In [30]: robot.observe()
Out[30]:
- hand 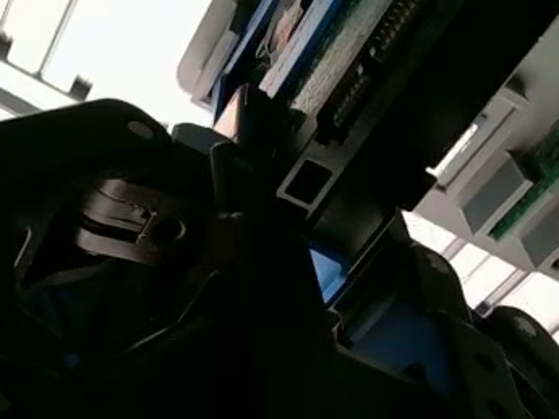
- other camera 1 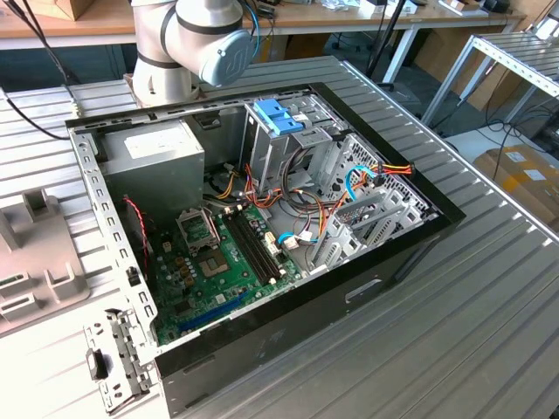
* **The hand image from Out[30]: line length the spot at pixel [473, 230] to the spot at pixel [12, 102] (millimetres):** 224
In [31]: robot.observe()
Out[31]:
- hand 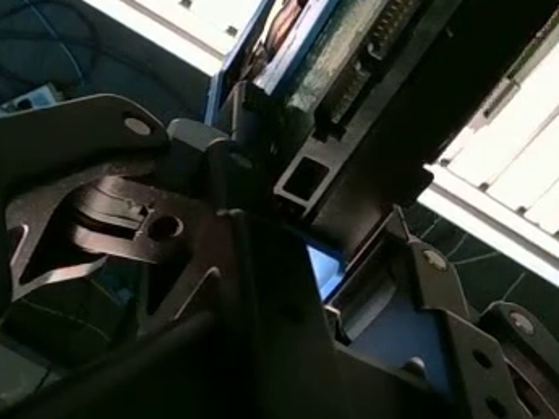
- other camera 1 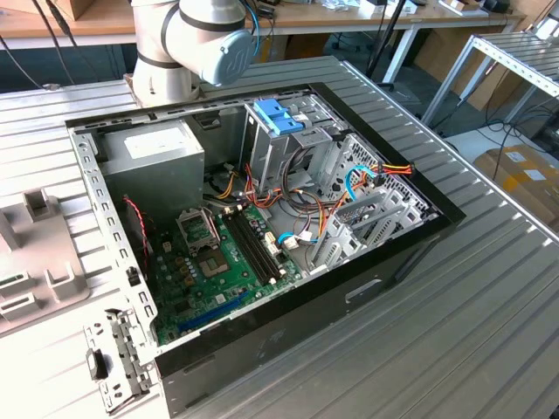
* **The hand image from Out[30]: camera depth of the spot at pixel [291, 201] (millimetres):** 124
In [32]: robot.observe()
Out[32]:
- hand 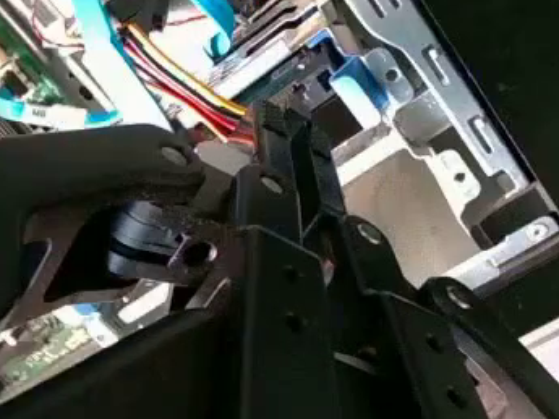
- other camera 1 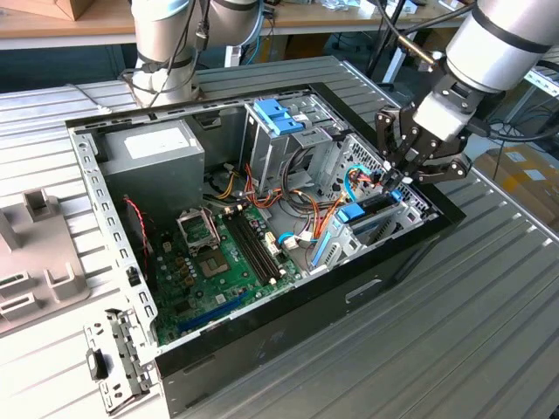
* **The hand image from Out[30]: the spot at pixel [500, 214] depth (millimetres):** 289
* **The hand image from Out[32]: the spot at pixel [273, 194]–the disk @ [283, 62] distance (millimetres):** 72
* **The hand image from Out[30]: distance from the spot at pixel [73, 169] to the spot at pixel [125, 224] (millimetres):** 15
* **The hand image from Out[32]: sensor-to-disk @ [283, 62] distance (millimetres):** 179
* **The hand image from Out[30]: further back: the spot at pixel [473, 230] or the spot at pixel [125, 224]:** spot at pixel [473, 230]
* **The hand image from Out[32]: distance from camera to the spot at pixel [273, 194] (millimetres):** 119
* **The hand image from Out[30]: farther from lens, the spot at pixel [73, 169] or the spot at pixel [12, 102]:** spot at pixel [12, 102]
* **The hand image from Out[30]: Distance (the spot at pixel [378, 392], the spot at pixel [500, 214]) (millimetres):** 218
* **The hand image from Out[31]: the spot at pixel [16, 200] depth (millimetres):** 86
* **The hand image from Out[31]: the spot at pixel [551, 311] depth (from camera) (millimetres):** 1620
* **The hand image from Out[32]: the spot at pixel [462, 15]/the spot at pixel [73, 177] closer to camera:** spot at pixel [73, 177]
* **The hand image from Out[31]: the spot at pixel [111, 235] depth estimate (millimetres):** 108
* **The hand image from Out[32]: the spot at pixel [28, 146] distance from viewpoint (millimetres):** 94
